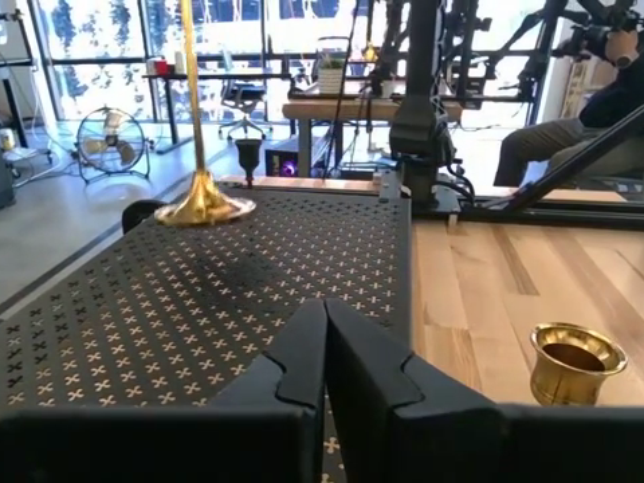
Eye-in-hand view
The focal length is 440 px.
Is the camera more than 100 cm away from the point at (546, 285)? No
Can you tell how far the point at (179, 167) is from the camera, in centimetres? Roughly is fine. 438 cm
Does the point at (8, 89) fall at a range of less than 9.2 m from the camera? Yes
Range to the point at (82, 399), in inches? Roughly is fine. 7 in
